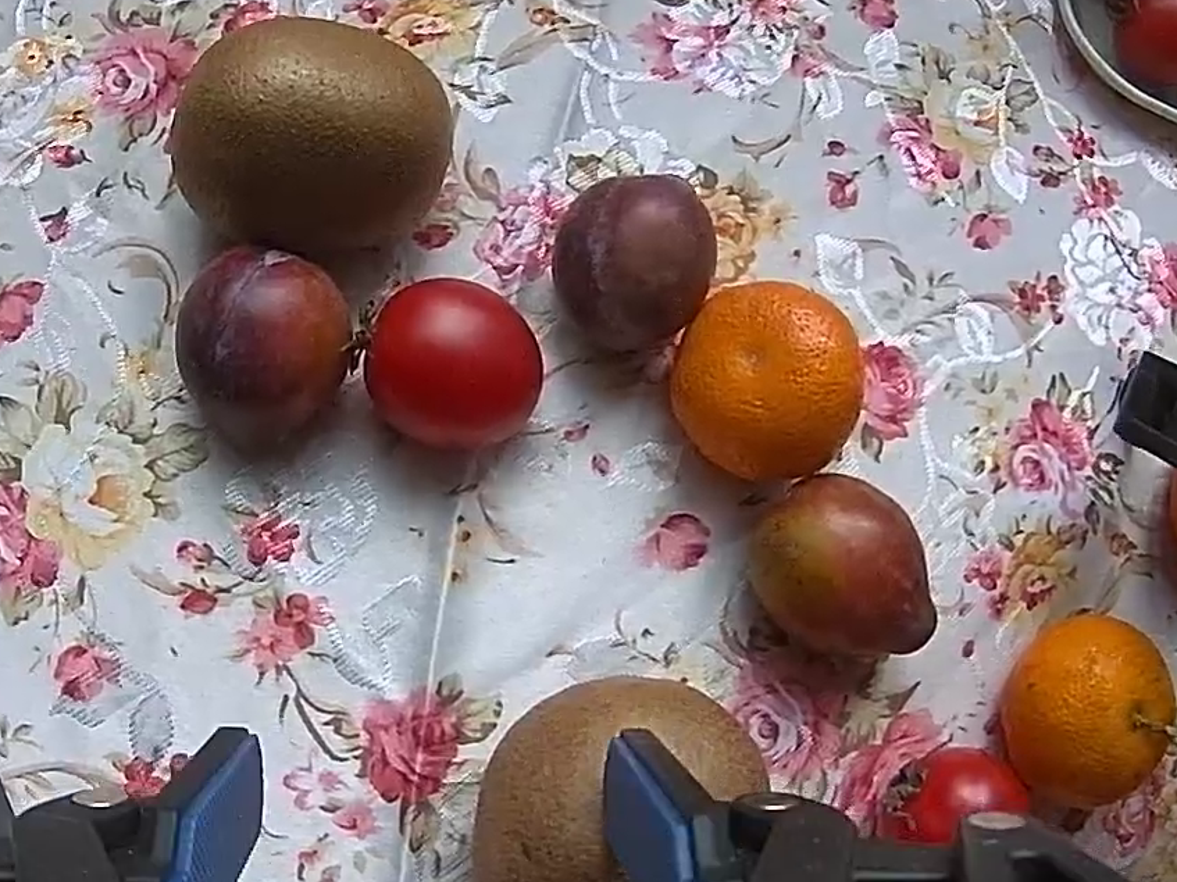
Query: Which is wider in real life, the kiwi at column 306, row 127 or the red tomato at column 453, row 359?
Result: the kiwi
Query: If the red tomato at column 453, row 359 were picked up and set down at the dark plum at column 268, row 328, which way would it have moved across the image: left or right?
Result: left
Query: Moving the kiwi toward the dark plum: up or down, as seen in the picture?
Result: down
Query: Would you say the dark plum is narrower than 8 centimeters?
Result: yes
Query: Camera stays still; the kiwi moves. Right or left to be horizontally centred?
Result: right
